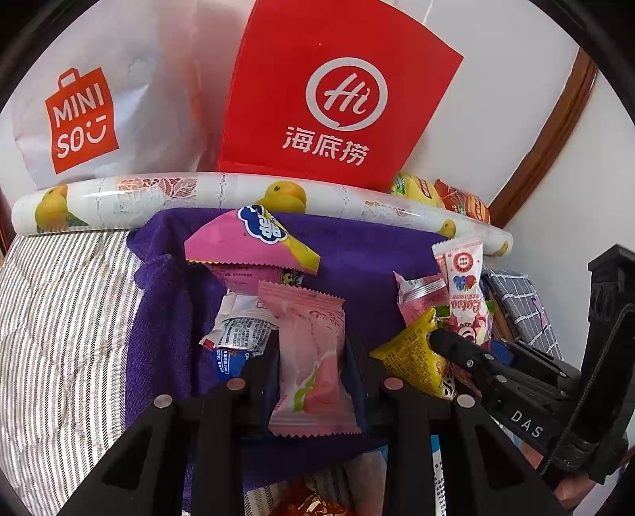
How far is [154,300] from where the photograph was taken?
12.5cm

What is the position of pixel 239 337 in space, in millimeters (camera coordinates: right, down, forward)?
(-48, 40, 148)

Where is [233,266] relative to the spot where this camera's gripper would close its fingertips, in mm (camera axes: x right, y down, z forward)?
(-48, -41, 11)

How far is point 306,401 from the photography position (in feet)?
0.29

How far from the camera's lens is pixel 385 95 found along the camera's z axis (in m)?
0.19

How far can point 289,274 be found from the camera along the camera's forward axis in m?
0.17

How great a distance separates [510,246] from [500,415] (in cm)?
53.3

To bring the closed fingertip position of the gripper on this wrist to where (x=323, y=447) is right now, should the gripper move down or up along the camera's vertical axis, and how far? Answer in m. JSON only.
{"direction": "down", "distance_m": 0.064}

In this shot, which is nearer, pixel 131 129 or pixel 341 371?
pixel 341 371

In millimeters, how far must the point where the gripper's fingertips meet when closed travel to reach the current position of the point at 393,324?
123

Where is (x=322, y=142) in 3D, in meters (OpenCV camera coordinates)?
(0.010, -0.144, 0.235)

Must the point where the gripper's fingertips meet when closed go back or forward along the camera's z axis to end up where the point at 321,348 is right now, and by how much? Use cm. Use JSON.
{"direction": "back", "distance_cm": 2.8}

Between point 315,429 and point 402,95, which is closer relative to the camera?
point 315,429

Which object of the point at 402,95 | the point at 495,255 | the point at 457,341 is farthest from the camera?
the point at 495,255

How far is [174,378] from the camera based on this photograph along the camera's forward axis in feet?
0.39

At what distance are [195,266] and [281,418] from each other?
0.15 metres

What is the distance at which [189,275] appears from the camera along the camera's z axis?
0.17 metres

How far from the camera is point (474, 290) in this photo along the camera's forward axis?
5.50 inches

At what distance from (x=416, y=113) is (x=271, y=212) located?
0.20 metres

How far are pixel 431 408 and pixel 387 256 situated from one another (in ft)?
0.75

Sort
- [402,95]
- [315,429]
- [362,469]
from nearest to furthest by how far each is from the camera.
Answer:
[315,429]
[362,469]
[402,95]

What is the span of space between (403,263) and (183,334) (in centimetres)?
24.7

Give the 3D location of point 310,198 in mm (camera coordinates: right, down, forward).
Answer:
(-3, -75, 228)

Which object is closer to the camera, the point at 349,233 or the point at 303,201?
the point at 303,201

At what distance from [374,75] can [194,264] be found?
246 millimetres

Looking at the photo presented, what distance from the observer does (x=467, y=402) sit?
6.2 cm

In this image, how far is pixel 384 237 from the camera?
275 mm
